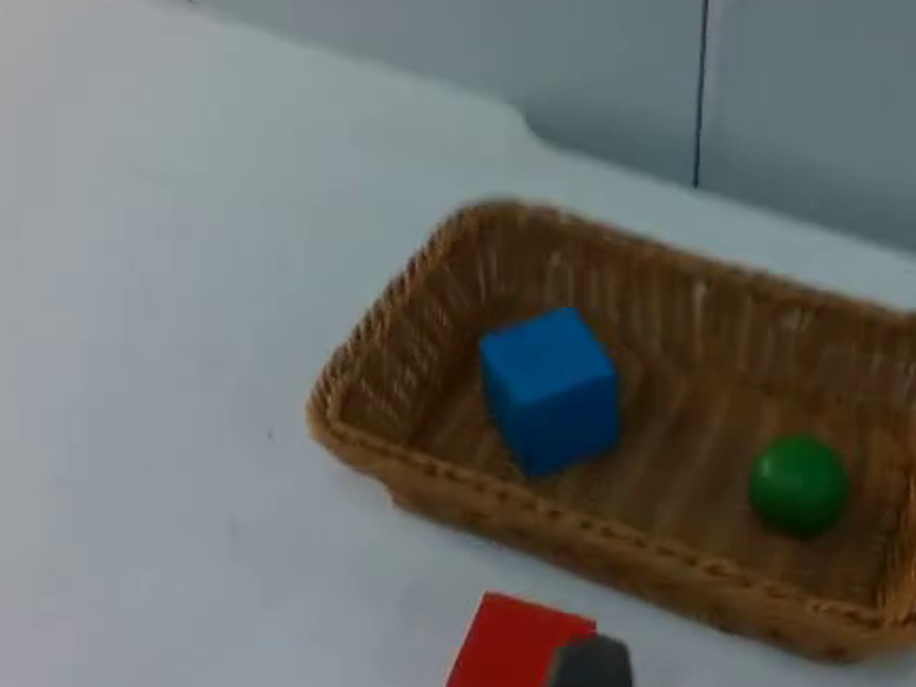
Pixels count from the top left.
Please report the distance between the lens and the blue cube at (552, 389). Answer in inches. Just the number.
23.1
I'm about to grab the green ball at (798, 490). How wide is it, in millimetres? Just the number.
41
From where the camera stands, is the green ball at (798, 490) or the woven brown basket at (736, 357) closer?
green ball
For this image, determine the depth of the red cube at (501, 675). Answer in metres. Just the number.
0.507
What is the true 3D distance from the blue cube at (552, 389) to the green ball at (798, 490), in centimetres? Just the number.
11.8
